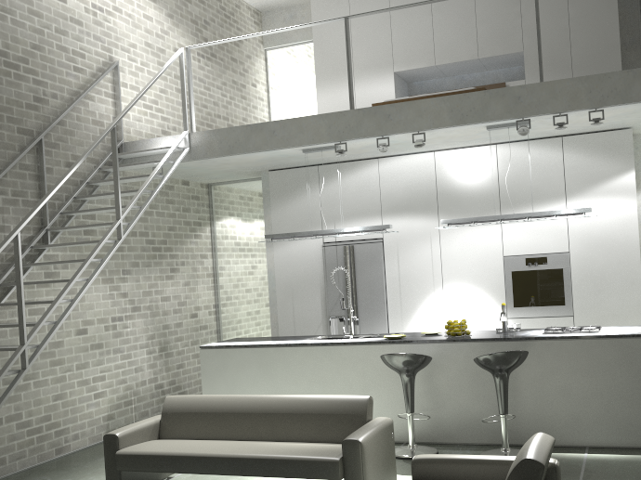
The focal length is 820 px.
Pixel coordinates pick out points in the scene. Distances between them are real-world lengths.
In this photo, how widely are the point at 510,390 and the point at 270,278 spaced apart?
12.5 feet

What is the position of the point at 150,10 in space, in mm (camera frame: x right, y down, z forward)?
(-2122, -2866, 10315)

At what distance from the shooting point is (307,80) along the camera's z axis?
1345 cm

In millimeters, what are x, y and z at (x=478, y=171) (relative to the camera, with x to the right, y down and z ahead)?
(1788, -774, 9497)

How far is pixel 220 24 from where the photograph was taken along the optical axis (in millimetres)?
12174

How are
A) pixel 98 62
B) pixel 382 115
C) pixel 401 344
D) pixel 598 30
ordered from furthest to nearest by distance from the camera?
pixel 598 30 → pixel 98 62 → pixel 382 115 → pixel 401 344

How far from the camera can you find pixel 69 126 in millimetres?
8541

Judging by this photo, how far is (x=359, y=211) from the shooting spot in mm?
9976

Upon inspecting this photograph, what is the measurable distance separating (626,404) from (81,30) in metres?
6.60

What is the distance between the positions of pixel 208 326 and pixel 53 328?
4.50 metres

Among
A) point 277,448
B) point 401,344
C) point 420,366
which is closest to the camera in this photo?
point 277,448

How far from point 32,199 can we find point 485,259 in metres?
4.96

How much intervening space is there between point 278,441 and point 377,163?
14.6 ft

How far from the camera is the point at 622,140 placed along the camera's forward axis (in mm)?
8993

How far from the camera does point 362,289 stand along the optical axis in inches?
390

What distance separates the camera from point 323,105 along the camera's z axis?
40.7 ft

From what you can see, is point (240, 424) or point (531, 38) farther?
point (531, 38)

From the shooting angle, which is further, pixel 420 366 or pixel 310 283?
pixel 310 283

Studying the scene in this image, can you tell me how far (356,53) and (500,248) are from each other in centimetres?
428

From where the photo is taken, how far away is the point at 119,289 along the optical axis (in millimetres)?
9168

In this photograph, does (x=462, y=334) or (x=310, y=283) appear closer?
(x=462, y=334)

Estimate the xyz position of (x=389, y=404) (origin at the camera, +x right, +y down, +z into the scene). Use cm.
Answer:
(66, 157, 785)

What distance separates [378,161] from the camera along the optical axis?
32.5 ft
